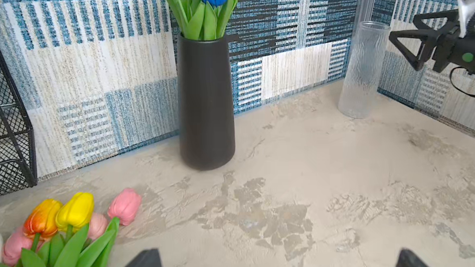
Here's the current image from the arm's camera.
Is it at most 20 centimetres in a straight line from the gripper's fingertips to the yellow tulip seen at (x=75, y=213)? Answer yes or no.
No
Which side of the frame should the pink tulip seen at (x=124, y=209) be slid toward to align with the gripper?
Right
Can you tell me if the black vase is right or left of the yellow tulip seen at (x=75, y=213) in this shot?
Right
Is the black vase down or up from the pink tulip seen at (x=124, y=209), going by the image?
Up
moving the gripper 80 centimetres forward: do the fingertips end up short of the black vase? Answer yes or no.
No
